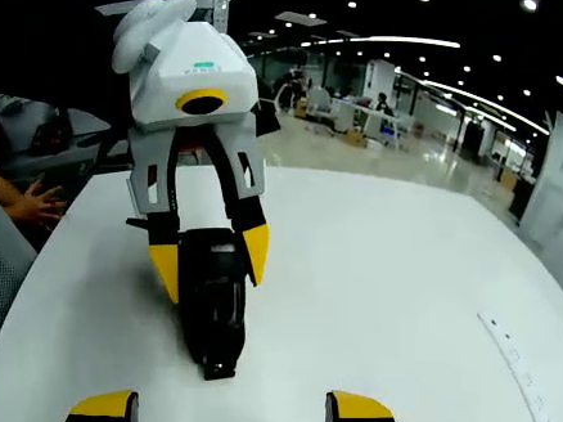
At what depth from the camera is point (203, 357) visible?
16.7 cm

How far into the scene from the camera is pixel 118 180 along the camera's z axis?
45.7 centimetres

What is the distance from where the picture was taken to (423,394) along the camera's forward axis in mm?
182

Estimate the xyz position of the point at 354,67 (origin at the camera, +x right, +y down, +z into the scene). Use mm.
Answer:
(1568, -2948, 4901)

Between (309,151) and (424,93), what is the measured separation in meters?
3.515

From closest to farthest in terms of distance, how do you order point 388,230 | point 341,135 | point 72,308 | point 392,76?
1. point 72,308
2. point 388,230
3. point 341,135
4. point 392,76

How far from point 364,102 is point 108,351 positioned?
4727 mm

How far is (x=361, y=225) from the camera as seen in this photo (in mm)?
428

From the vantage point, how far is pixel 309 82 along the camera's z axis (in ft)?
15.388

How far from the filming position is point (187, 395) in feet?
0.503

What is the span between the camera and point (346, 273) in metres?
0.312

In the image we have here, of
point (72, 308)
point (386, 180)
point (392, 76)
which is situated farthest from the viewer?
point (392, 76)

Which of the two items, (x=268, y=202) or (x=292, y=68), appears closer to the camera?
(x=268, y=202)

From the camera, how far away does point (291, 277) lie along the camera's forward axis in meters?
0.290

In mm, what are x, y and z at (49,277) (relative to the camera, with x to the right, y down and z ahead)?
(-259, 64, 218)

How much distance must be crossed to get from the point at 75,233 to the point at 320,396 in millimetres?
361

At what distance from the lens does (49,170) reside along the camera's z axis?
2.609 feet

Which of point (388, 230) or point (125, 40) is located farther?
point (388, 230)

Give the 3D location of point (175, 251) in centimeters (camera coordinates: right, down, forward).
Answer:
(-7.2, 2.7, 17.5)

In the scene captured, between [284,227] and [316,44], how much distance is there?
555.6cm

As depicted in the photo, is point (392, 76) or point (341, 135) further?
point (392, 76)

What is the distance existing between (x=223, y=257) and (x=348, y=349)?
0.144 metres

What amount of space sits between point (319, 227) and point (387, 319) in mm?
174
